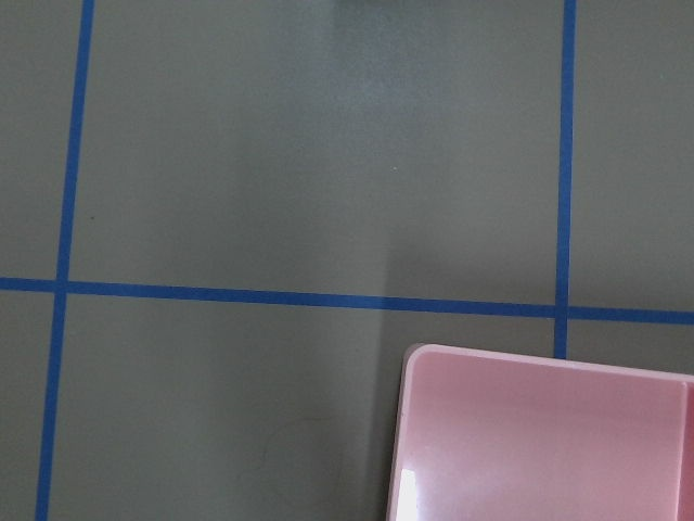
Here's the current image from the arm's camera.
**Question:** How far is pixel (363, 245) from where the picture was taken? Use millimetres. No need to be exact.
**Answer:** 407 mm

**Question:** Checking: how far is pixel (637, 26) from my camera right now? Use millimetres. No need to be exact.
**Answer:** 414 mm

**Question:** Please compute the straight-line distance between pixel (33, 33) and pixel (637, 26). Use millimetres. No need to be exact.
**Answer:** 506 mm

**Question:** Can you estimate how far pixel (139, 472) is from pixel (130, 370)? Use millimetres. No need to be exact.
**Answer:** 81 mm

**Question:** Need depth of pixel (84, 33) from the camera. Use millimetres. No need to be exact.
**Answer:** 421 mm

